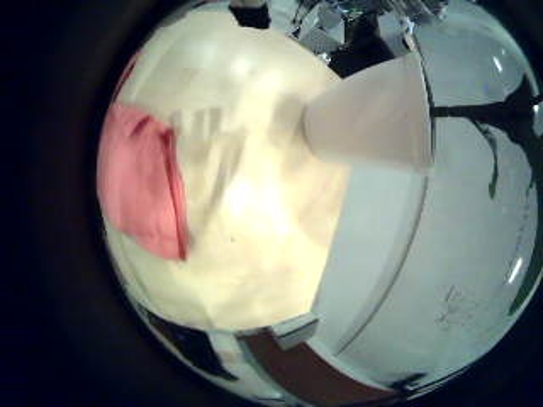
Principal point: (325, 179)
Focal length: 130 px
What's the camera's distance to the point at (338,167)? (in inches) The point at (338,167) lies at roughly 13 in from the camera.
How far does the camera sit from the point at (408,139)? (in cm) Looking through the camera, the point at (408,139) is about 11 cm away.
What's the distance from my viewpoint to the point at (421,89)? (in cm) Measured from the camera, the point at (421,89) is 8 cm away.
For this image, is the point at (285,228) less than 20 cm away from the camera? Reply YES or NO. NO
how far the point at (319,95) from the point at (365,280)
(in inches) The segment joining the point at (319,95) and the point at (365,280) has a length of 37 in.
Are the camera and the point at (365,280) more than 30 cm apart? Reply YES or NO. YES
